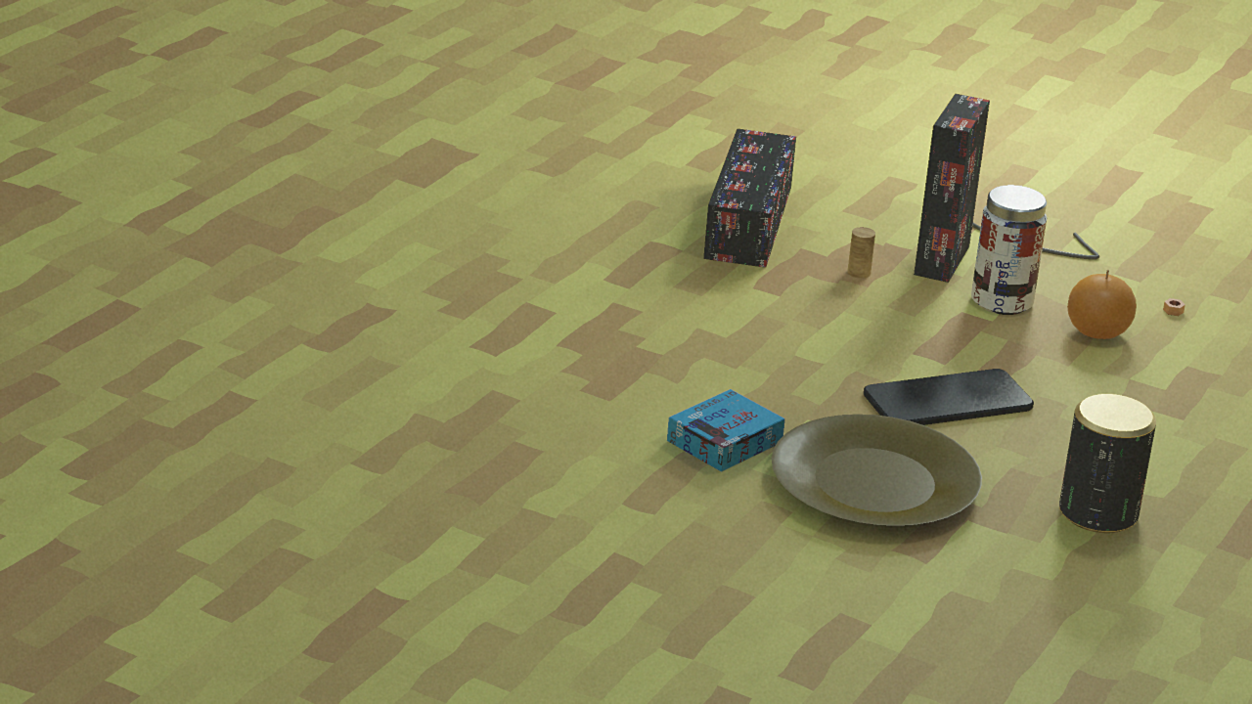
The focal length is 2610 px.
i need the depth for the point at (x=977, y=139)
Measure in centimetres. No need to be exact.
279cm

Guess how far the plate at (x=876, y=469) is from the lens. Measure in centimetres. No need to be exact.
246cm

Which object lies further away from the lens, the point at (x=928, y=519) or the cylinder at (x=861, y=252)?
the cylinder at (x=861, y=252)

